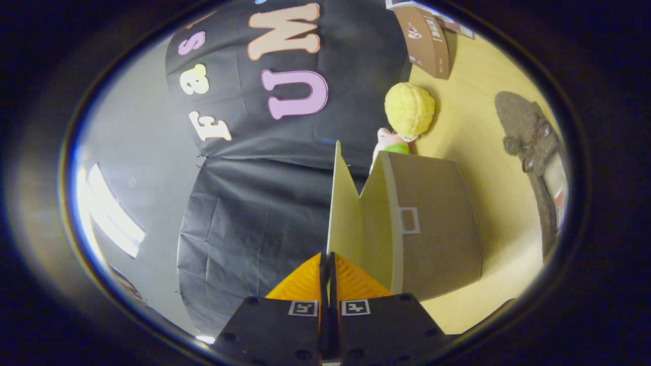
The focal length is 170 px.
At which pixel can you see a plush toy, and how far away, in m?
(410, 112), 0.308 m

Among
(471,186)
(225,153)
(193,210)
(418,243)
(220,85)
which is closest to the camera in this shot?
(418,243)

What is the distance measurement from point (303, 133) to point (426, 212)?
2.604 ft

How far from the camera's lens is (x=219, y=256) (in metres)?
0.723

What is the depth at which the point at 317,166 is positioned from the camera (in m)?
0.970

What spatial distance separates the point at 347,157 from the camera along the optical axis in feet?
3.054

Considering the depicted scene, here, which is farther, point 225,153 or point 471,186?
point 225,153

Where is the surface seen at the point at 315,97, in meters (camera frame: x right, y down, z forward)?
(-0.067, -0.476, 0.649)

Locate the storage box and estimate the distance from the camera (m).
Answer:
(438, 228), 0.179 m

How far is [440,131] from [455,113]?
0.076 m

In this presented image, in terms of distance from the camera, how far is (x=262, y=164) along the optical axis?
37.77 inches

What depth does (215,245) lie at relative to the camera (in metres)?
0.750

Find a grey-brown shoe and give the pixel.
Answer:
(531, 131)

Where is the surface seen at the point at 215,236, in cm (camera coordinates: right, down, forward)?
(-67.0, 31.6, 77.4)

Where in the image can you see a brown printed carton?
(427, 43)

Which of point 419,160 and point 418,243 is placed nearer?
point 418,243

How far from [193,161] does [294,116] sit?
3.694ft

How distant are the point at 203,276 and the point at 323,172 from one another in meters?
1.074

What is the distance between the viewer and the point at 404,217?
0.189 metres

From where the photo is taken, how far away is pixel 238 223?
2.683 feet

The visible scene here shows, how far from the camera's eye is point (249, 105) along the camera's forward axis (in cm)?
68.9
